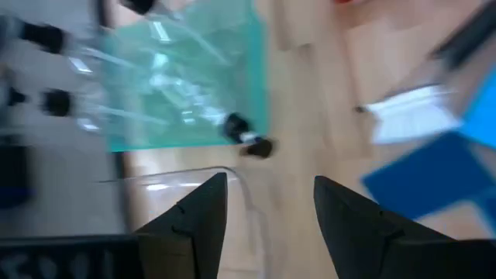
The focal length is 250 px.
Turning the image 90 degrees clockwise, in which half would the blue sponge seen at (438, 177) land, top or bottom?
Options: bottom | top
bottom
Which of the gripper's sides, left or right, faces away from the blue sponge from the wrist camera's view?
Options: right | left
left
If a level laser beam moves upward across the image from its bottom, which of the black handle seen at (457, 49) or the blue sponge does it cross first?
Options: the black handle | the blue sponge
the blue sponge
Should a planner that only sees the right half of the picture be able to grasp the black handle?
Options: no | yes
yes
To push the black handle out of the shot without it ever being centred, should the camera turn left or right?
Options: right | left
left
